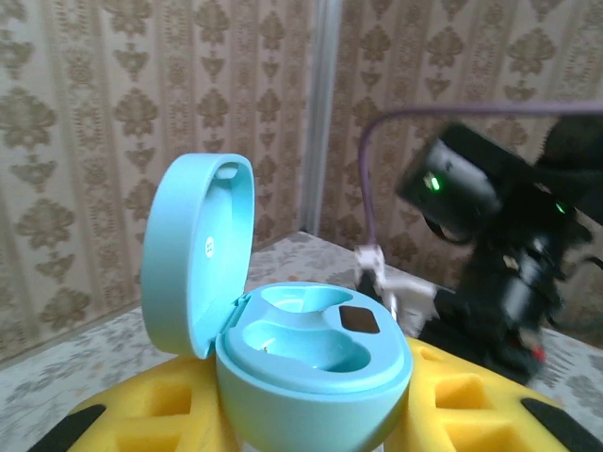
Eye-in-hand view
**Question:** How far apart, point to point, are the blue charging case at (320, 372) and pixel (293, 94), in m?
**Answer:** about 0.795 metres

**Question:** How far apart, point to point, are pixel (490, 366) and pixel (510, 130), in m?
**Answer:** about 0.556 metres

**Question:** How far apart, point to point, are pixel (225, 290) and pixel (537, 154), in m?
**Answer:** about 0.685 metres

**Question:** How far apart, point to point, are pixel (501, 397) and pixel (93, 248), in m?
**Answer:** about 0.595 metres

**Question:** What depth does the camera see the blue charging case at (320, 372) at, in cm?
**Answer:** about 6.1 centimetres

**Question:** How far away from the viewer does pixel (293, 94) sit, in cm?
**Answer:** about 79.3 centimetres

